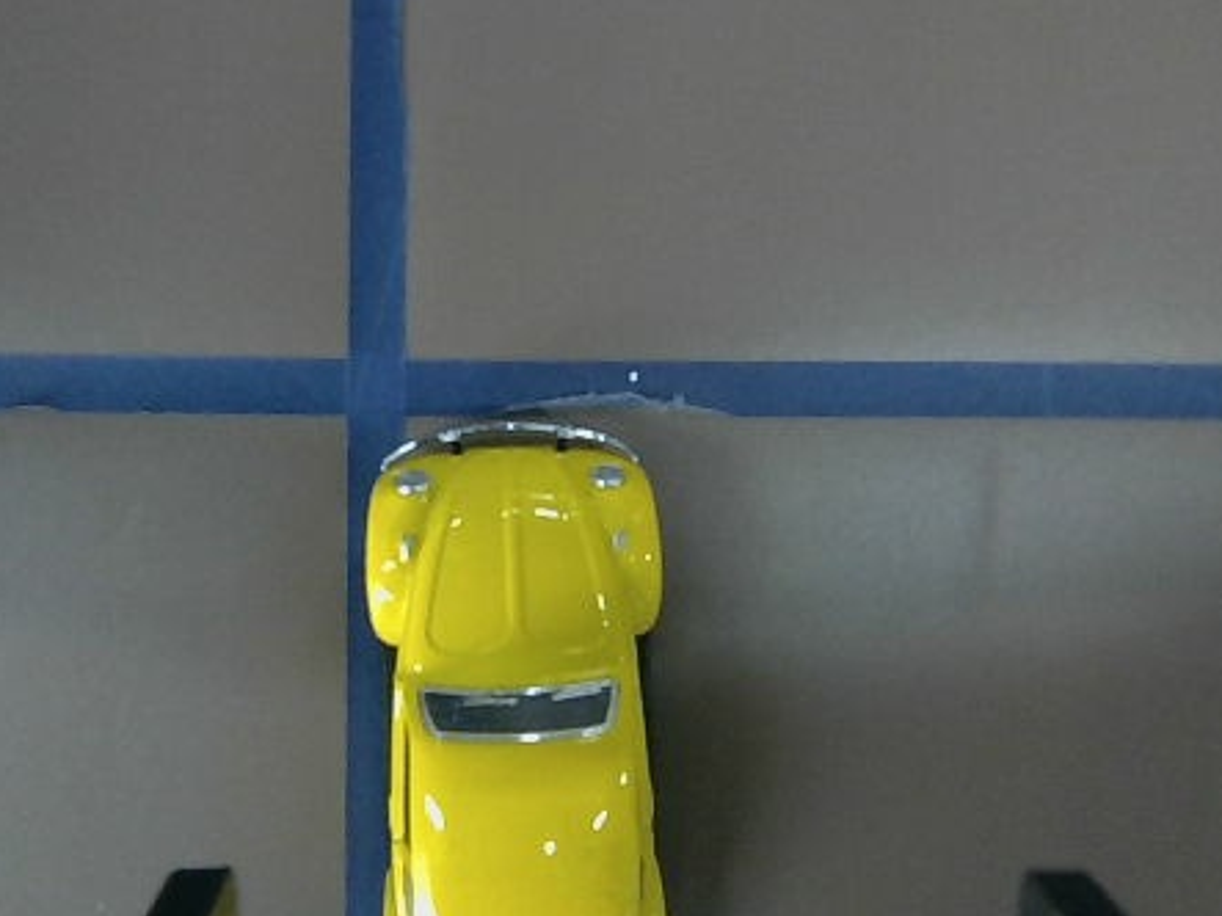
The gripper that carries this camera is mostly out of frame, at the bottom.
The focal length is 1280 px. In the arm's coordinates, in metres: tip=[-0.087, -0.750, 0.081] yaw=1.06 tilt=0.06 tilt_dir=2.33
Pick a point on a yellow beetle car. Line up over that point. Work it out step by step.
Yellow beetle car: at (508, 531)
Going straight down, the gripper lands at: (604, 828)
Gap right in the image ≈ -0.013 m
Gap up in the image ≈ 0.042 m
Image right, in the arm's axes = (cos(yaw), sin(yaw)) = (cos(1.06), sin(1.06)) = (0.489, 0.872)
Image up, in the arm's axes = (-sin(yaw), cos(yaw)) = (-0.872, 0.489)
Move = gap right × image right + gap up × image up = -0.013 × (0.489, 0.872) + 0.042 × (-0.872, 0.489) = (-0.043, 0.009) m
Target = tip + move = (-0.087, -0.750) + (-0.043, 0.009) = (-0.130, -0.741) m
Length of the move = √((-0.043)² + 0.009²) = 0.044 m
Lined up already (within 0.02 m)? 0.044 ≥ 0.02, so no
